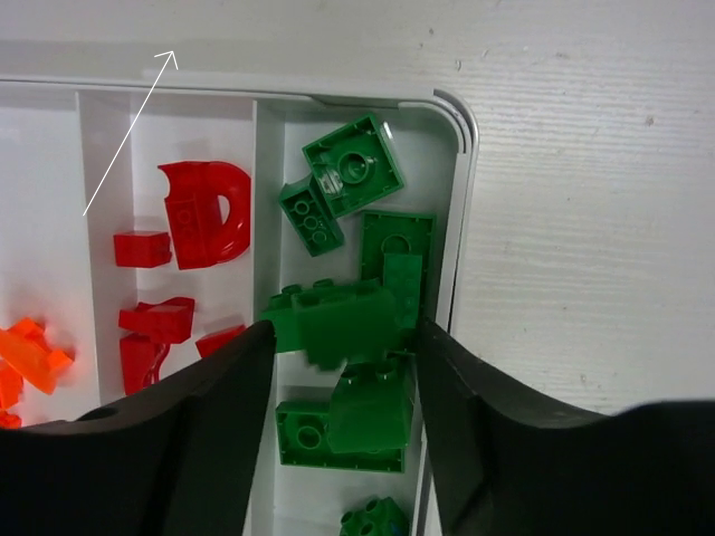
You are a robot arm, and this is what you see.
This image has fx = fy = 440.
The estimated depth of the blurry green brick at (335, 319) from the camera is 17.5 centimetres.
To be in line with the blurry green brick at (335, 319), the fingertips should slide 0.4 centimetres to the left.
